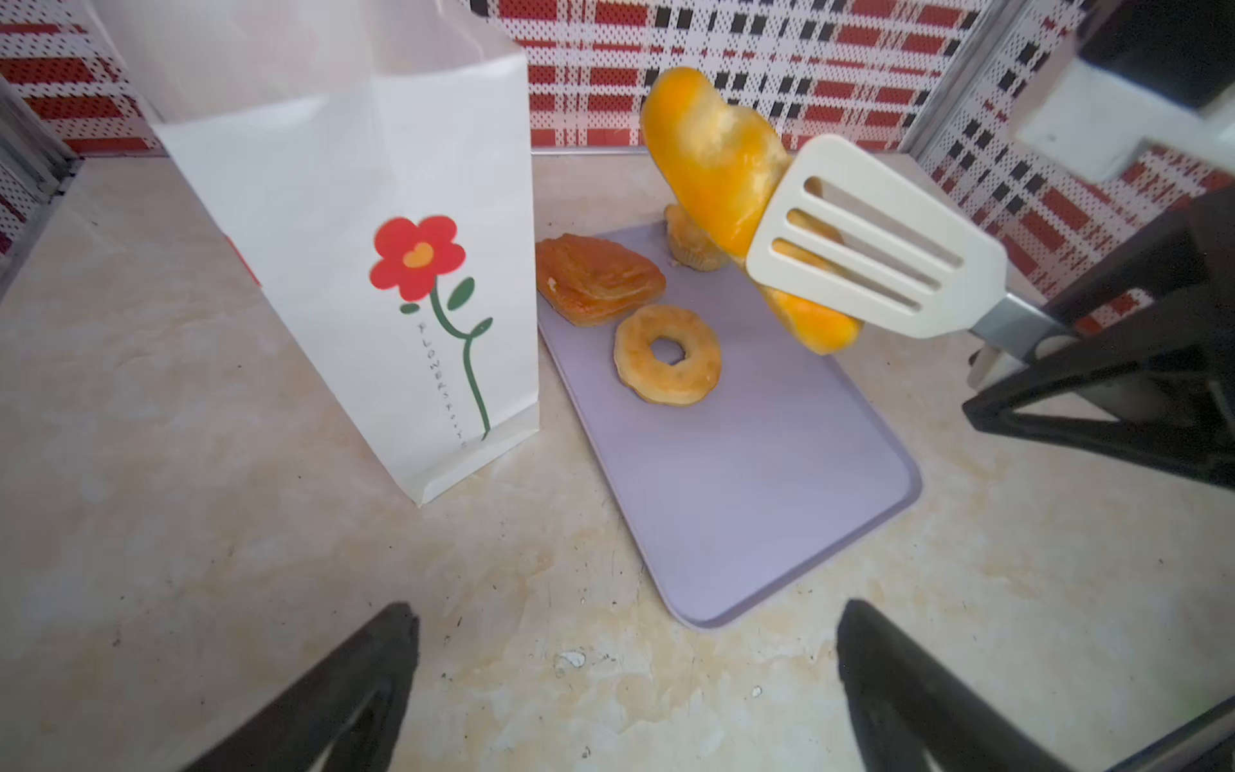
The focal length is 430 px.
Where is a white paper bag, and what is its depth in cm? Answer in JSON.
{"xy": [341, 119], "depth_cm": 12.9}
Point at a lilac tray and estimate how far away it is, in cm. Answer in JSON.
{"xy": [752, 478], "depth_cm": 37.3}
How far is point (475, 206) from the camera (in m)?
0.180
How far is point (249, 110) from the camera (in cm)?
11.4
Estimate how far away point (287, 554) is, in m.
0.295
